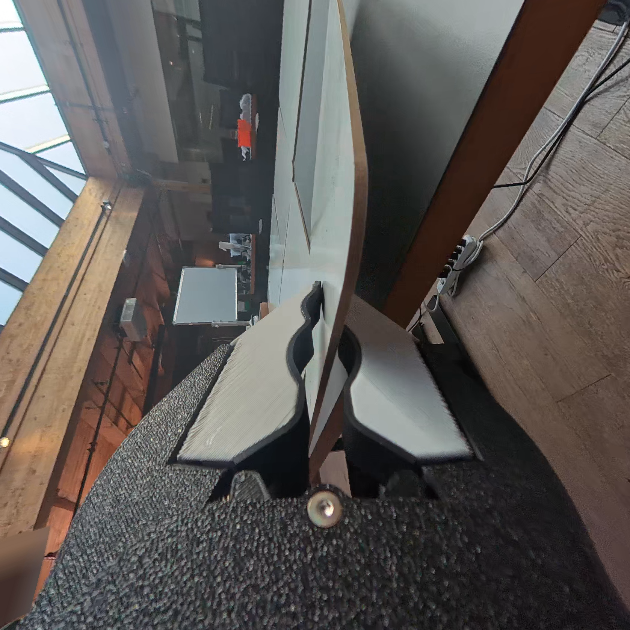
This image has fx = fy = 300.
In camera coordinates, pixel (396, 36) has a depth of 18.2 cm.
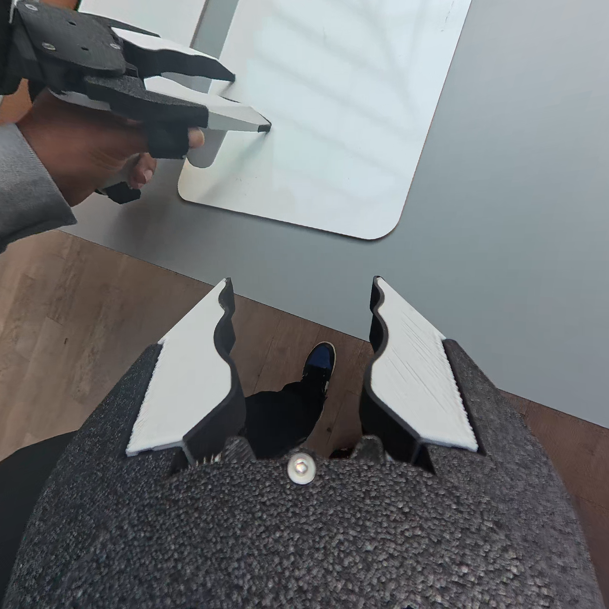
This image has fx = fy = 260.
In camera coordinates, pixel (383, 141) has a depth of 20.9 cm.
